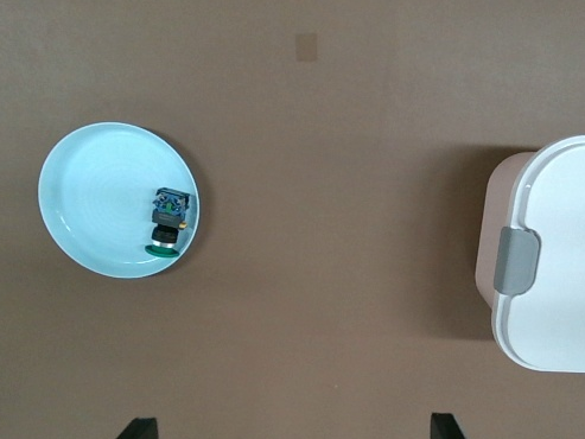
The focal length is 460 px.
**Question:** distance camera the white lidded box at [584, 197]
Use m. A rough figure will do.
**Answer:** 0.40 meters

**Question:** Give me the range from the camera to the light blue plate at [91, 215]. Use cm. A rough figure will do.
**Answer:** 58 centimeters

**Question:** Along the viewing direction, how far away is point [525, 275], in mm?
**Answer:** 418 millimeters

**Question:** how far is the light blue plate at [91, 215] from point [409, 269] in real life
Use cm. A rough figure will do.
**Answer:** 40 centimeters

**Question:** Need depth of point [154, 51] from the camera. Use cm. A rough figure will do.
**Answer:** 54 centimeters

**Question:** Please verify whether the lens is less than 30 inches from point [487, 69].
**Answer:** yes

